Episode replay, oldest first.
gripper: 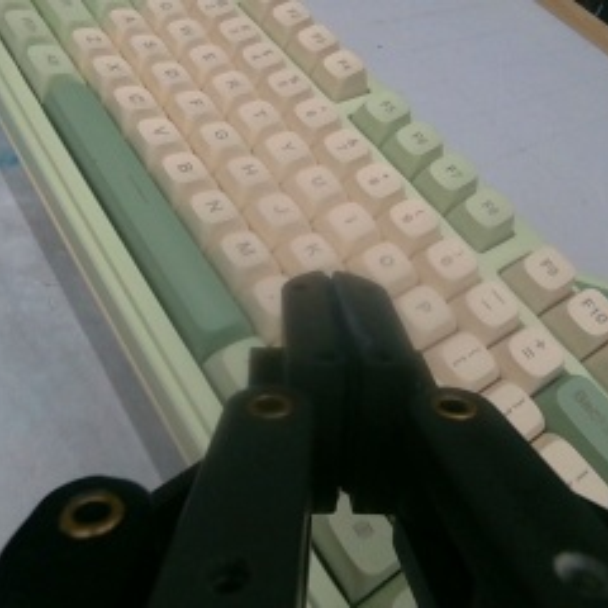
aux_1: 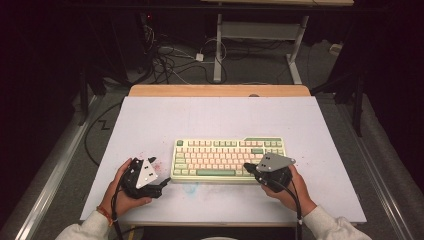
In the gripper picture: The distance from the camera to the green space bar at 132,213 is 16.6 cm.
